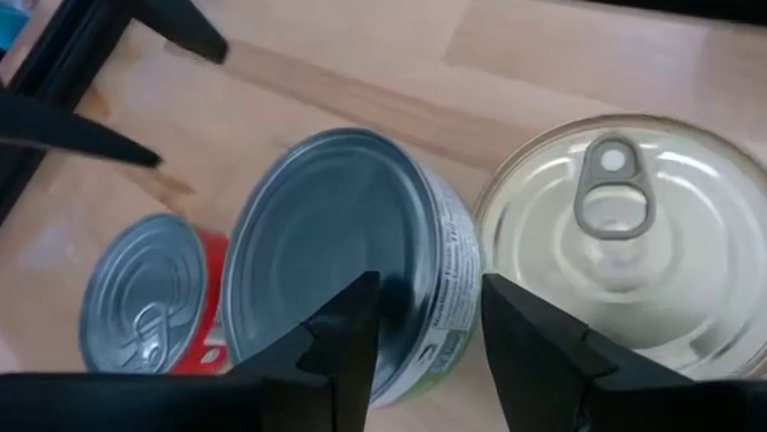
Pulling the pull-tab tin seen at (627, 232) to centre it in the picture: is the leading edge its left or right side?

Left

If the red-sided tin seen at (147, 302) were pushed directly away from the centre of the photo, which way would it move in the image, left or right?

Left

